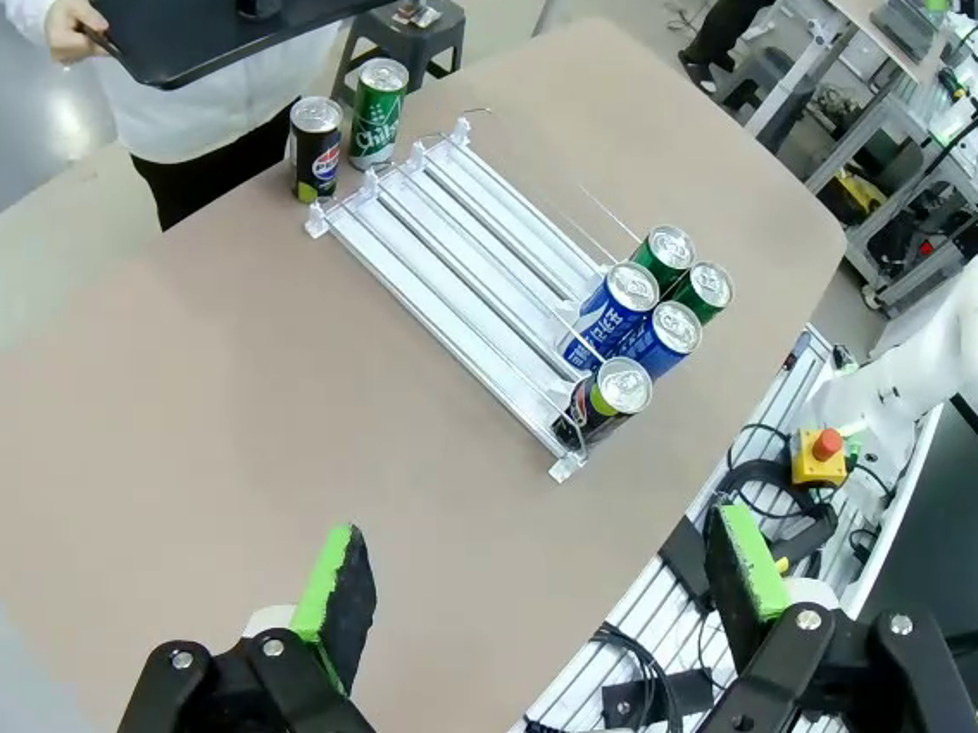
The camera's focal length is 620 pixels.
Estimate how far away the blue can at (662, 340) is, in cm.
56.2
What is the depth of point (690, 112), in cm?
92.2
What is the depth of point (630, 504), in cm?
62.6
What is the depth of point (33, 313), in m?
1.344
